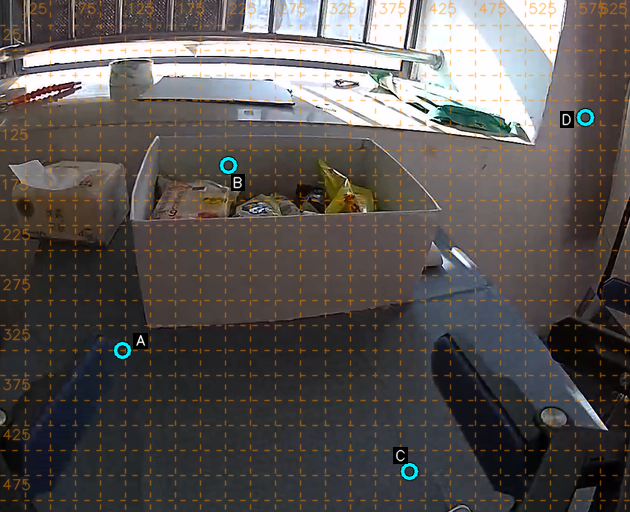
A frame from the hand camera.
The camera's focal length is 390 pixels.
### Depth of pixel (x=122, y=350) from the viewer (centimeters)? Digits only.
31.4

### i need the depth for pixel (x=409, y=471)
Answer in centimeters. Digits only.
26.4

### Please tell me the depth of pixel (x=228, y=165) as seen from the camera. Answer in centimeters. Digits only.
47.5

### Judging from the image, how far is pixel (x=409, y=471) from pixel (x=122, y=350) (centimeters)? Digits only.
26.6

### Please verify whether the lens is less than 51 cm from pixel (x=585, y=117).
Nope

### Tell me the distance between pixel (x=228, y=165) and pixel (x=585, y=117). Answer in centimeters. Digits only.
81.2

